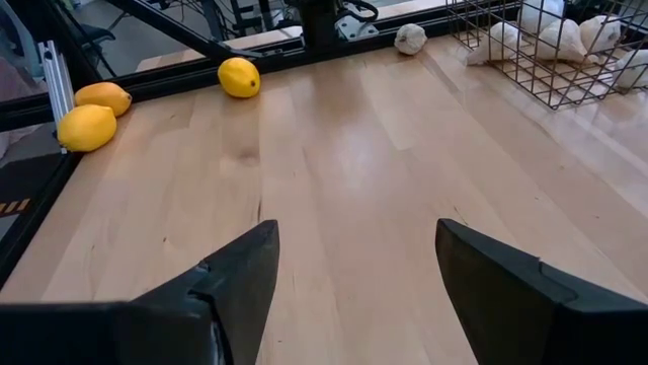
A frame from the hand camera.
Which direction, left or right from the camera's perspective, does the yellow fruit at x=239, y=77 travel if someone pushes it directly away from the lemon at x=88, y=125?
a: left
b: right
b

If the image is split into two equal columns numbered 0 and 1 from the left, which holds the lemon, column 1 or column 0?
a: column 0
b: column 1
a

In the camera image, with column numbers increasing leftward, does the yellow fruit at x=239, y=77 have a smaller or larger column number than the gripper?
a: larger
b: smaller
a

